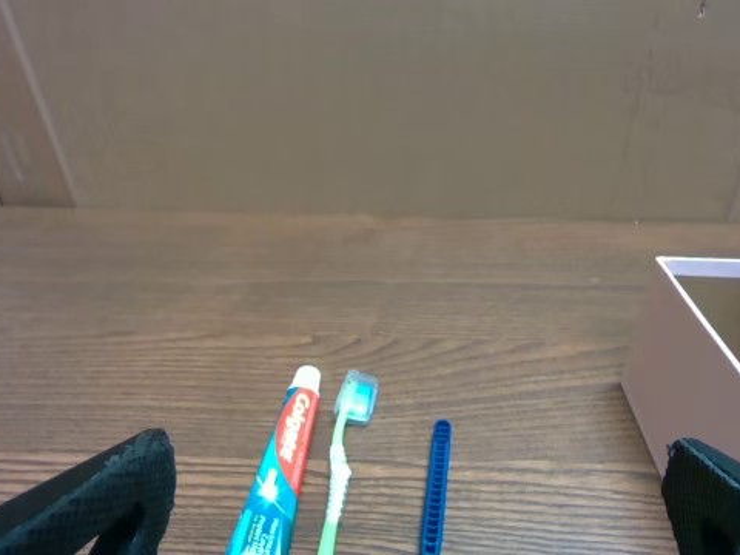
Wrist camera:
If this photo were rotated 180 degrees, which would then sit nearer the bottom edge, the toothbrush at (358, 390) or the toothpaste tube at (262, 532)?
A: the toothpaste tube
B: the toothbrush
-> B
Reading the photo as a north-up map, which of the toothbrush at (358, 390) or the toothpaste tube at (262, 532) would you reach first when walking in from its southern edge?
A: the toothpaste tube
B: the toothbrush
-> A
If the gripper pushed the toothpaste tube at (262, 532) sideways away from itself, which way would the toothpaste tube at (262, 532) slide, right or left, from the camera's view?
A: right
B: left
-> B
